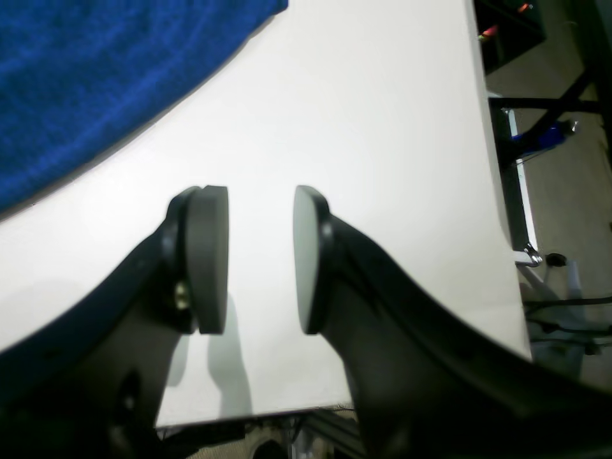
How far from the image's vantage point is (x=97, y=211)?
0.587 ft

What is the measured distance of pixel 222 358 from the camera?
0.651 ft

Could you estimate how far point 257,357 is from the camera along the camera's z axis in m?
0.21

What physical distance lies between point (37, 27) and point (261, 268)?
0.599 ft

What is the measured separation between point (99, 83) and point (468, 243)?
29.2 cm

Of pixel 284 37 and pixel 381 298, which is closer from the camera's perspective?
pixel 381 298

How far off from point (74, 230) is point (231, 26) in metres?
0.17

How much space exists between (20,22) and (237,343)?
21.1cm

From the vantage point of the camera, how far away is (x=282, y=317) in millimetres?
224

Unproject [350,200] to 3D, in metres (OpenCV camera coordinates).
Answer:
(0.033, -0.022, 0.266)

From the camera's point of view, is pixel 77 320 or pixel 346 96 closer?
pixel 77 320

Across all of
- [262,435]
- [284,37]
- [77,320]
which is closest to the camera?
[77,320]

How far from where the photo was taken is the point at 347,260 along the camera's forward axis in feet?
0.27

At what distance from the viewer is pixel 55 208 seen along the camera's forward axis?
6.65 inches

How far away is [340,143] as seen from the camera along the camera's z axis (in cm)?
27.3

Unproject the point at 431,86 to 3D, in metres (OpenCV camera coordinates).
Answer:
(0.112, -0.128, 0.323)

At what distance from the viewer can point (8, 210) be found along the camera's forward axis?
6.23 inches

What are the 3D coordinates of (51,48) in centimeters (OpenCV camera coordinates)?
(-13.8, -9.8, 17.7)

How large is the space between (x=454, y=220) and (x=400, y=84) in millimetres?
125

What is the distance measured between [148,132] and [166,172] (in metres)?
0.03

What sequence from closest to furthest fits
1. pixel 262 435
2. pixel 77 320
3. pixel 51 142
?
pixel 77 320 → pixel 51 142 → pixel 262 435

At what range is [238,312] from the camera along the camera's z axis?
0.686 ft

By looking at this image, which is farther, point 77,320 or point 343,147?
point 343,147
